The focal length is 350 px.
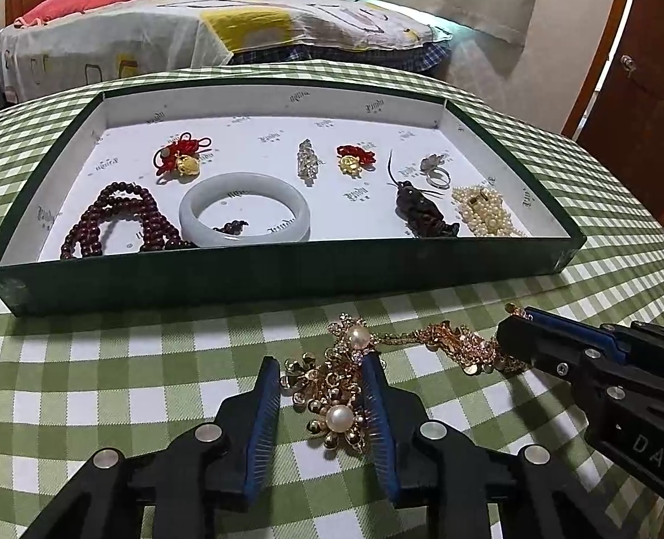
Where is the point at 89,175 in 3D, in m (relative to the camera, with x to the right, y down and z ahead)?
(-0.169, -0.068, 0.194)

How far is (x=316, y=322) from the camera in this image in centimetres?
15.0

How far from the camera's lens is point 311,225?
0.19 m

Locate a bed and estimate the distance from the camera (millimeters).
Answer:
[215,32], 451 millimeters

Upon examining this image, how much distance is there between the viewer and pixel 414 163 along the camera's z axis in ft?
0.88

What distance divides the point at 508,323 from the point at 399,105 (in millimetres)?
251

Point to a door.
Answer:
(657,66)

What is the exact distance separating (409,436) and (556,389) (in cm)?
11.9

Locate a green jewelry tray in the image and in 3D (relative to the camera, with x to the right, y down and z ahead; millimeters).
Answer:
(261, 281), at (-29, 5, 138)

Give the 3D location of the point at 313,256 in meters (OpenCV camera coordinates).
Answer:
(-0.007, -0.005, 0.133)

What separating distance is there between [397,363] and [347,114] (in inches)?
9.75

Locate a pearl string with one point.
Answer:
(484, 213)

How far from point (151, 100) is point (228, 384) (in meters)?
0.25

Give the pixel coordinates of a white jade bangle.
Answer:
[244, 210]

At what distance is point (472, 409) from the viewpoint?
13.2cm

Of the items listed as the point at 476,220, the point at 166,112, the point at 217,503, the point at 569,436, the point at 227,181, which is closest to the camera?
the point at 217,503

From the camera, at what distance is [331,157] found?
0.815ft

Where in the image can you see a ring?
(436, 171)

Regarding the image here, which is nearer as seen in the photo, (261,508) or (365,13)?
(261,508)

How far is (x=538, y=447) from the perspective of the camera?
0.216ft

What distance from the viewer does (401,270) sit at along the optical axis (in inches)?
6.12

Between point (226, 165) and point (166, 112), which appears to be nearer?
point (226, 165)

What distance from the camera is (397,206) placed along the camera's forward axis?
21.9cm
